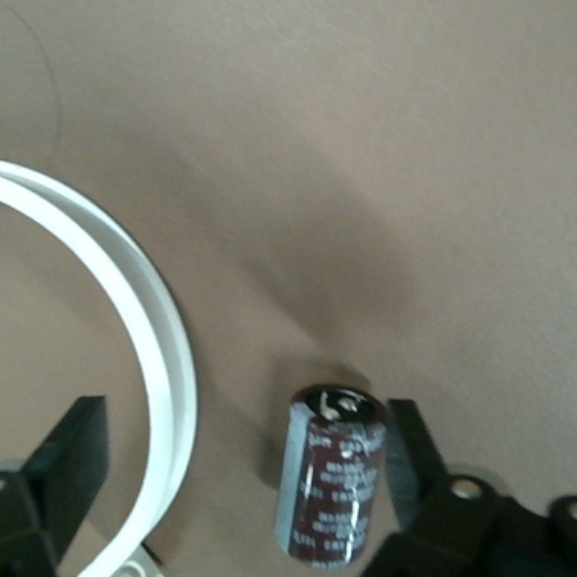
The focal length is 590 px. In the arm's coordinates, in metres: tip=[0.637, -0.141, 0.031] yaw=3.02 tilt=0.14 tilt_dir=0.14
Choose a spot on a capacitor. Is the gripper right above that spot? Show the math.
Capacitor: pixel (332, 473)
Going straight down, the gripper lands at: (267, 386)
Gap right in the image ≈ 0.024 m
Gap up in the image ≈ -0.013 m
Image right, in the arm's axes = (cos(yaw), sin(yaw)) = (cos(3.02), sin(3.02)) = (-0.993, 0.121)
Image up, in the arm's axes = (-sin(yaw), cos(yaw)) = (-0.121, -0.993)
Move = gap right × image right + gap up × image up = 0.024 × (-0.993, 0.121) + (-0.013) × (-0.121, -0.993) = (-0.022, 0.016) m
Target = tip + move = (0.637, -0.141) + (-0.022, 0.016) = (0.615, -0.125) m
Distance to move = √((-0.022)² + 0.016²) = 0.027 m
Lined up (within 0.02 m)? 0.027 ≥ 0.02, so no
